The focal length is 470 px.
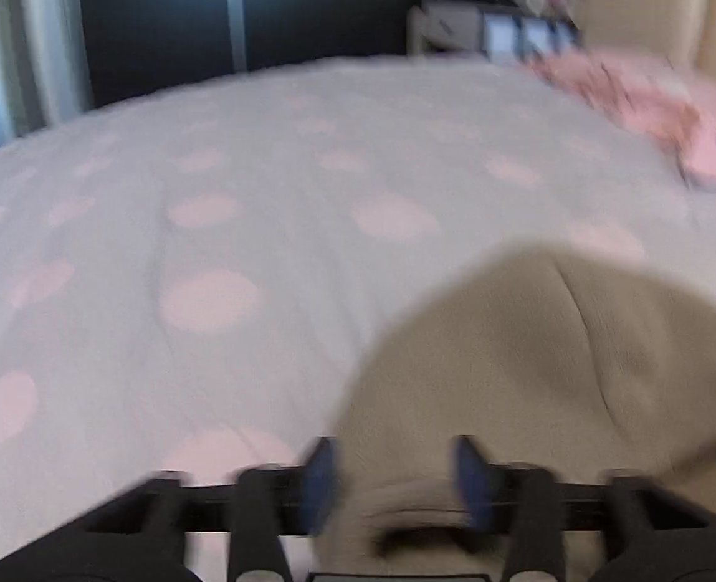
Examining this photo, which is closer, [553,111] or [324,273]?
[324,273]

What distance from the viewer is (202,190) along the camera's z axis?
0.479m

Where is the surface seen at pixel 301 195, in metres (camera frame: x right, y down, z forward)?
(-0.057, -0.095, 0.451)

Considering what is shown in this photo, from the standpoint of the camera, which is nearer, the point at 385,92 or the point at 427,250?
the point at 427,250

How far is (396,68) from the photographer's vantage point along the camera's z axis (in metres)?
0.959

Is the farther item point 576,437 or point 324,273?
point 324,273

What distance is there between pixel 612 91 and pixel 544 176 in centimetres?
45.3

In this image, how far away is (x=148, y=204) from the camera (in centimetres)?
46.8

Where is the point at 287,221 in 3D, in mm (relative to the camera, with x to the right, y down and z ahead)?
(-64, -63, 410)

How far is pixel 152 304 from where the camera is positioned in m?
0.326

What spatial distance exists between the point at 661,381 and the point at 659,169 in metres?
0.491

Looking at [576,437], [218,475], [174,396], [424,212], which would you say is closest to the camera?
[576,437]

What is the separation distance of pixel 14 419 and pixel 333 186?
1.177 ft

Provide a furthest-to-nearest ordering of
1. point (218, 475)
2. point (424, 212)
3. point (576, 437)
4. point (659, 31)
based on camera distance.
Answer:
1. point (659, 31)
2. point (424, 212)
3. point (218, 475)
4. point (576, 437)

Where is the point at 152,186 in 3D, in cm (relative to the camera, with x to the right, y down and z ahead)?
(-24.4, -12.7, 50.4)

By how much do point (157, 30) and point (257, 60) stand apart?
0.470 meters

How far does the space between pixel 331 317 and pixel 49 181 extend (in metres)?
0.578

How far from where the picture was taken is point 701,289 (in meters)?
0.316

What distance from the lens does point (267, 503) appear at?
0.273 ft

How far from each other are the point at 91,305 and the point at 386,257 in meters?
0.242

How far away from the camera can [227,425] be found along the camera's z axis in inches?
9.37

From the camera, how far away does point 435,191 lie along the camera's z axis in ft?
1.468

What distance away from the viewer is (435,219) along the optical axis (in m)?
0.403
